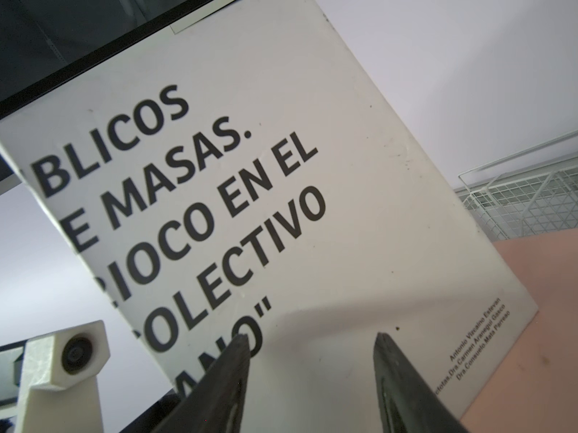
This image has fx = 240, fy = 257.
Tell me how far into the scene the spot at pixel (526, 383) sits, measured from the camera. In millimetres, please. A rough figure will do. Just the number.

102

What's the distance to the spot at pixel (356, 324) from the camera position, in millimetres? A rough figure will do. Just the number.

112

Would you say the spot at pixel (68, 113) sits under 220 mm away from the camera? Reply YES or NO.

YES.

How far away does the spot at pixel (450, 338) sit from the point where this was shot, in millimetres? A rough figure will do. Just the number.

112

which is nearer, the spot at pixel (41, 50) or the spot at pixel (173, 68)

spot at pixel (173, 68)

Please verify whether the lens is less than 300 mm from the spot at pixel (282, 155). Reply YES or NO.

YES.

How much is the distance from the spot at pixel (526, 383) to the spot at pixel (282, 155), in millimetres? A rough figure will do. Just the number.

150

